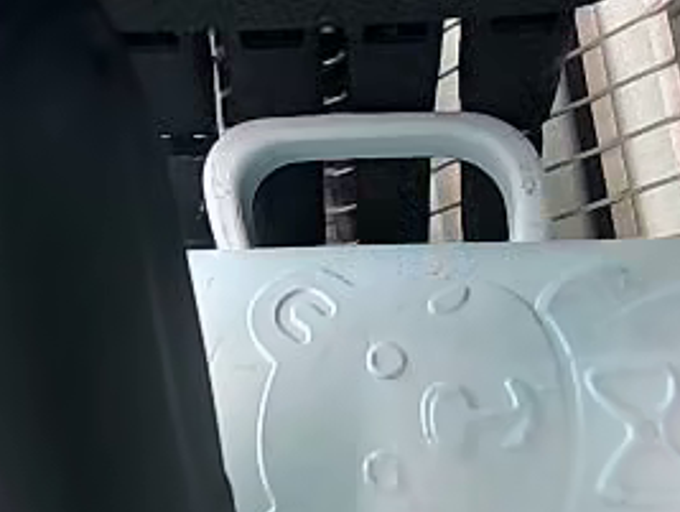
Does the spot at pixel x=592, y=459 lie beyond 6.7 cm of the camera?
Yes
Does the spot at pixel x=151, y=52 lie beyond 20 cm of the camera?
No
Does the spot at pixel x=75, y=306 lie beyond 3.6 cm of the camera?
Yes
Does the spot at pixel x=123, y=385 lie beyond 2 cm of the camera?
Yes
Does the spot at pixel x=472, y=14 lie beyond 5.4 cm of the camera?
Yes
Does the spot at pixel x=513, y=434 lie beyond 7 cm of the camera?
Yes
